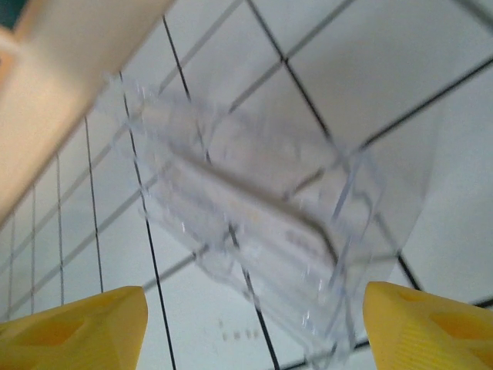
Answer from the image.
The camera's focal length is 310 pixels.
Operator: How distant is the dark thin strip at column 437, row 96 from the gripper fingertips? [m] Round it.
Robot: 0.15 m.
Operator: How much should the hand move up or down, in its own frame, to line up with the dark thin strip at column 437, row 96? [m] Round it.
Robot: 0.04 m up.
